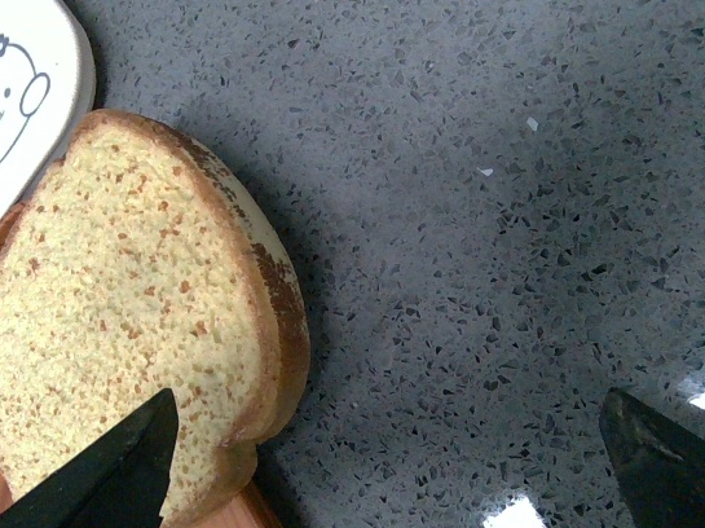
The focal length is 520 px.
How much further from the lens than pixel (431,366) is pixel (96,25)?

Looks like 6.7cm.

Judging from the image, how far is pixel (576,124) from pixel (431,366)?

Approximately 6.8cm.

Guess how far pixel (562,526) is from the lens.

About 11.7cm.

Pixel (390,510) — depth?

Looks like 13.4cm.

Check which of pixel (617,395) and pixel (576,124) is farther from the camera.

Pixel (576,124) is the more distant one.

